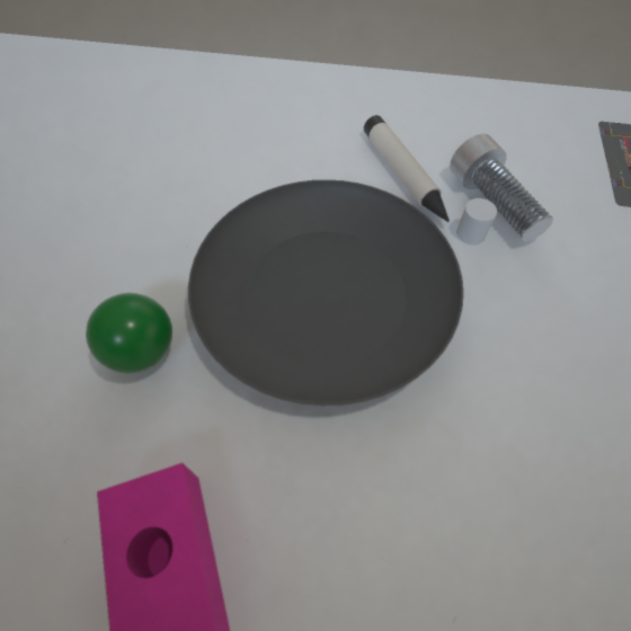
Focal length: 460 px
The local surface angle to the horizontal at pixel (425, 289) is 26°.
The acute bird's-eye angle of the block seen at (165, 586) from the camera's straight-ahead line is 18°.
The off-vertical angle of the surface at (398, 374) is 54°.
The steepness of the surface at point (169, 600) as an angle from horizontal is 0°.
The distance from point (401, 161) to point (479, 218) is 6.8 cm.
